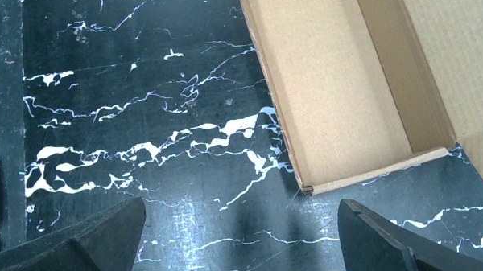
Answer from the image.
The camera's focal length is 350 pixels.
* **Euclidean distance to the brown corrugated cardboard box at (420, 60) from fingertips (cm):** 17
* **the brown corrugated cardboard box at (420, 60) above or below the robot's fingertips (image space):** above
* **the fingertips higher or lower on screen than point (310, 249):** higher
